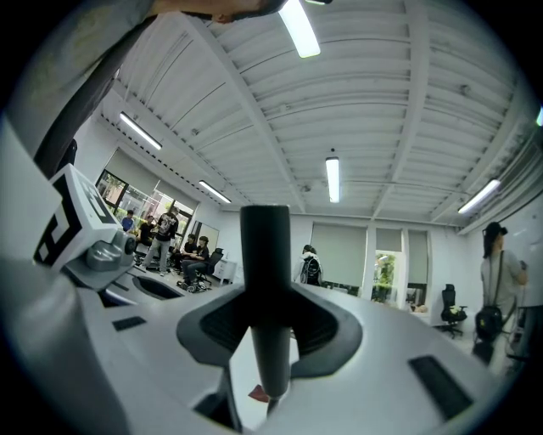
Q: What depth would a depth sensor at the camera report for the point at (366, 155), in m? No need to be exact. Tell me briefly.
A: 1.6 m from the camera.
Q: Quick one: the point at (338, 257) or the point at (349, 162), which is farther out from the camera? Tell me briefly.
A: The point at (338, 257) lies farther out.
Q: Tell me the depth offset from the point at (286, 111) to the point at (256, 189). I need it in m. No need to be exact. Tell me briefly.
A: The point at (256, 189) is farther by 2.1 m.
Q: Estimate the distance from the camera to the point at (361, 201). I need it in m. No need to be exact. Tell me briefly.
A: I'd say 2.8 m.
